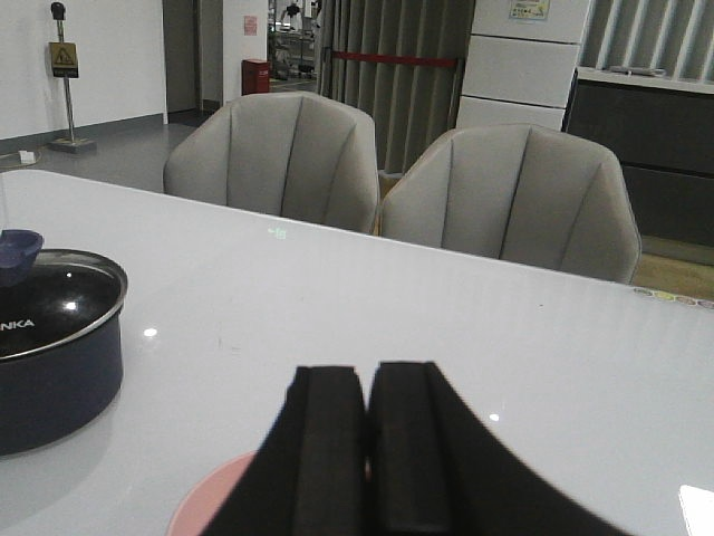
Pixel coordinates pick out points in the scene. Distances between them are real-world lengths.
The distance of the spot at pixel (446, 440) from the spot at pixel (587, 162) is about 103.2 cm.
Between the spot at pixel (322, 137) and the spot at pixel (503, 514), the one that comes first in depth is the spot at pixel (503, 514).
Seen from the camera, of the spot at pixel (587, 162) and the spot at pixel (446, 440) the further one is the spot at pixel (587, 162).
